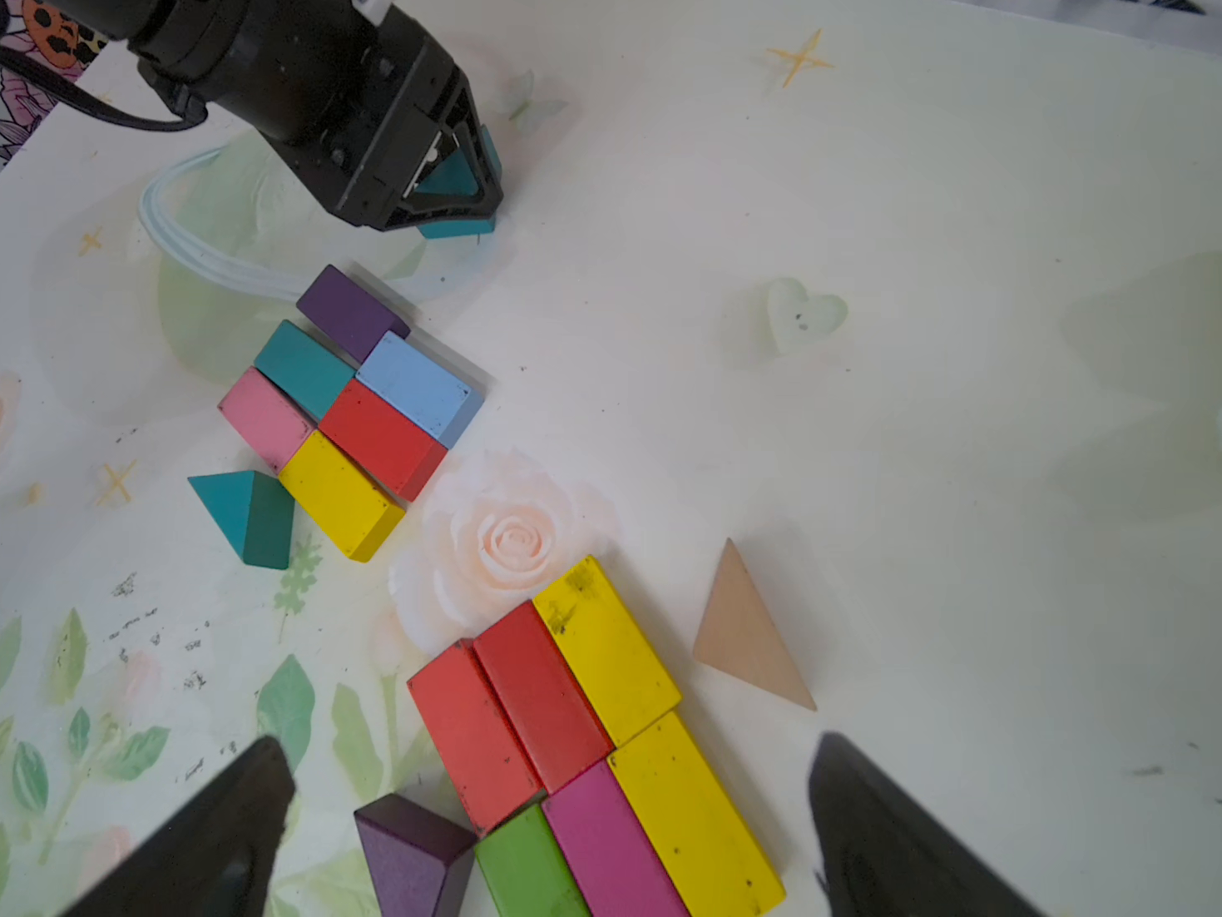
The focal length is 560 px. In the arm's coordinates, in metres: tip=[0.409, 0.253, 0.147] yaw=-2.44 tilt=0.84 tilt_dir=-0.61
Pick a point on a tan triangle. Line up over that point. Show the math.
Tan triangle: at (741, 648)
Where the gripper would land: (637, 703)
Offset right in the image ~ 0.038 m
Offset up in the image ~ 0.018 m
Image right, in the arm's axes = (cos(yaw), sin(yaw)) = (cos(-2.44), sin(-2.44)) = (-0.764, -0.645)
Image up, in the arm's axes = (-sin(yaw), cos(yaw)) = (0.645, -0.764)
Move = offset right * image right + offset up * image up = 0.038 * (-0.764, -0.645) + 0.018 * (0.645, -0.764) = (-0.017, -0.038) m
Target = tip + move = (0.409, 0.253) + (-0.017, -0.038) = (0.392, 0.215) m
Distance to move = sqrt((-0.017)**2 + (-0.038)**2) = 0.042 m
Lined up before moving (within 0.02 m)? 0.042 >= 0.02, so no
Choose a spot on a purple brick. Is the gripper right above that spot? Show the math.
Purple brick: at (337, 304)
Where the gripper would land: (637, 703)
Offset right in the image ~ -0.148 m
Offset up in the image ~ 0.175 m
Image right, in the arm's axes = (cos(yaw), sin(yaw)) = (cos(-2.44), sin(-2.44)) = (-0.764, -0.645)
Image up, in the arm's axes = (-sin(yaw), cos(yaw)) = (0.645, -0.764)
Move = offset right * image right + offset up * image up = -0.148 * (-0.764, -0.645) + 0.175 * (0.645, -0.764) = (0.226, -0.038) m
Target = tip + move = (0.409, 0.253) + (0.226, -0.038) = (0.635, 0.215) m
Distance to move = sqrt(0.226**2 + (-0.038)**2) = 0.229 m
Lined up (within 0.02 m)? 0.229 >= 0.02, so no
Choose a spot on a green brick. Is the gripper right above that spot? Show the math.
Green brick: at (525, 869)
Where the gripper would land: (637, 703)
Offset right in the image ~ -0.042 m
Offset up in the image ~ -0.051 m
Image right, in the arm's axes = (cos(yaw), sin(yaw)) = (cos(-2.44), sin(-2.44)) = (-0.764, -0.645)
Image up, in the arm's axes = (-sin(yaw), cos(yaw)) = (0.645, -0.764)
Move = offset right * image right + offset up * image up = -0.042 * (-0.764, -0.645) + (-0.051) * (0.645, -0.764) = (-0.001, 0.066) m
Target = tip + move = (0.409, 0.253) + (-0.001, 0.066) = (0.408, 0.319) m
Distance to move = sqrt((-0.001)**2 + 0.066**2) = 0.066 m
Lined up (within 0.02 m)? 0.066 >= 0.02, so no
